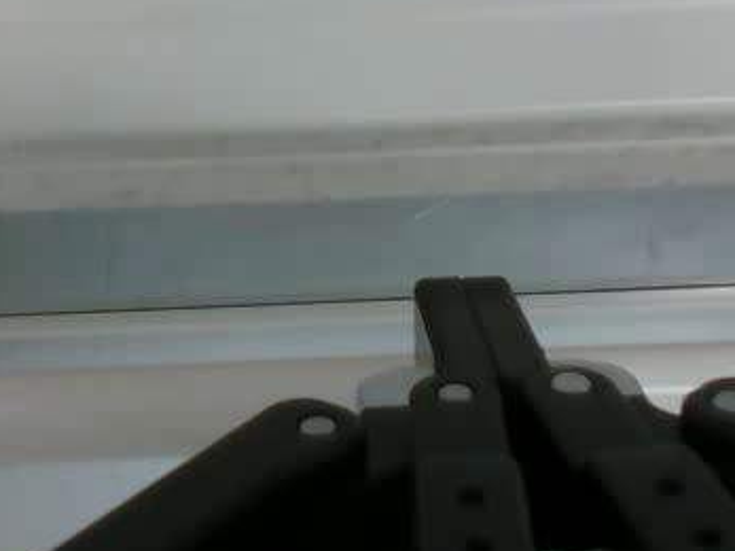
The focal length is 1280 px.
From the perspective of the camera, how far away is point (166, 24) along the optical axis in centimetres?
22.4

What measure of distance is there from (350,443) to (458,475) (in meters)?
0.017

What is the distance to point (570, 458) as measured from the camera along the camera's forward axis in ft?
0.445

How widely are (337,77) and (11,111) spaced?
0.059m

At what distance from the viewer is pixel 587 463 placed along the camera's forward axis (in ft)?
0.426

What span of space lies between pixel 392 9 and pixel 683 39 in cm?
5.3

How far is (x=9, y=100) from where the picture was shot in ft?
0.737

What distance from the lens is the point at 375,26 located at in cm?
23.0

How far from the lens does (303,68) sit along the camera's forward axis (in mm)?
229

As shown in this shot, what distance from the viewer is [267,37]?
224 millimetres

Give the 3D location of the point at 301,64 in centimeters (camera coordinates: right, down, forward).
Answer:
(-1.2, -3.8, 22.9)

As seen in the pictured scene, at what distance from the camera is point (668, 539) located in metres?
0.115

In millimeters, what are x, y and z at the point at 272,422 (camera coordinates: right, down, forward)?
(-11, 17, 144)

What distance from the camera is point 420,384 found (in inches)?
6.15

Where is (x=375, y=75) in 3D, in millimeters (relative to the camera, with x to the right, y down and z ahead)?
(2, -36, 230)

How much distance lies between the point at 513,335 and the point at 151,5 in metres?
0.096
